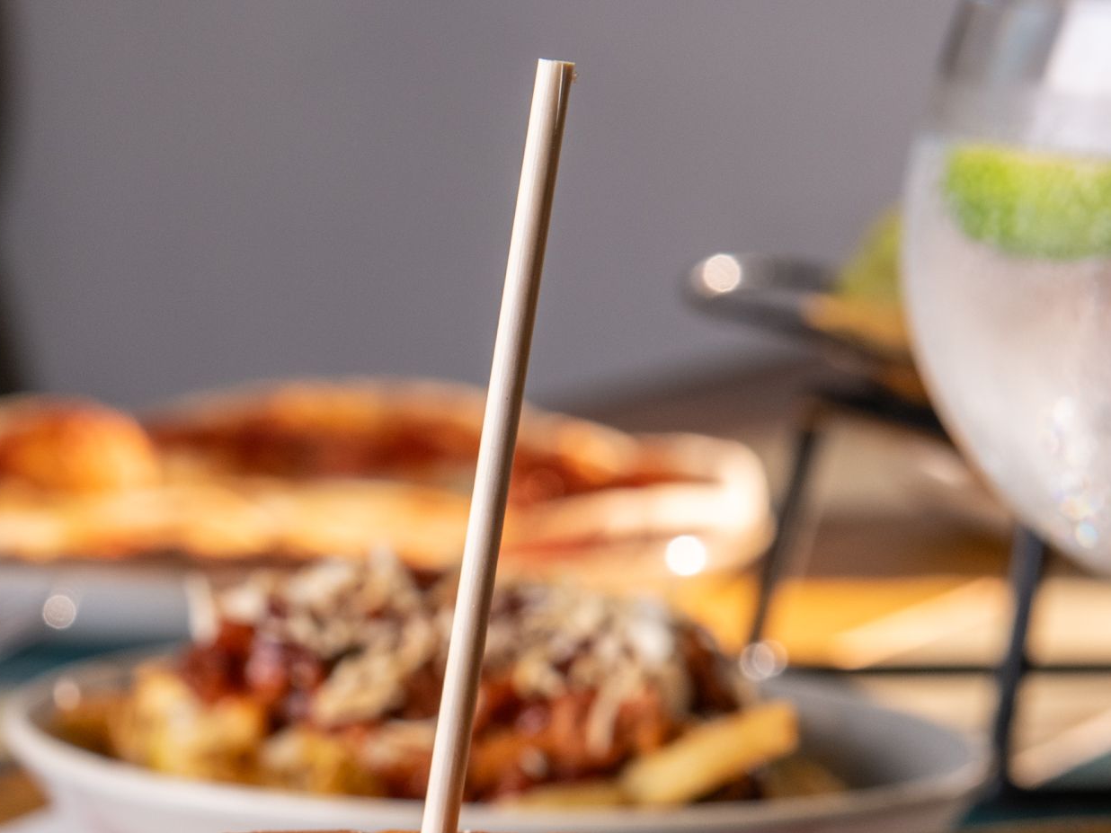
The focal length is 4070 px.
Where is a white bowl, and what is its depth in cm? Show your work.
Location: (752, 831)
Opposite edges: (24, 766), (979, 791)
Size in pixels = √((979 − 24)² + (791 − 766)²) = 955 px
True size ≈ 17.1 cm
Distance from the camera = focal length × true size / size in pixels = 4070 × 17.1 / 955 = 72.9 cm
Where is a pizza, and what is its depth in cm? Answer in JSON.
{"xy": [270, 486], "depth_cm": 133.4}
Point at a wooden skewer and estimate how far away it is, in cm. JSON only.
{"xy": [499, 451], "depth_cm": 49.2}
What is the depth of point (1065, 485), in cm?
67.7
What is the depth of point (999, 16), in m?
0.676
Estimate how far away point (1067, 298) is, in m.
0.650
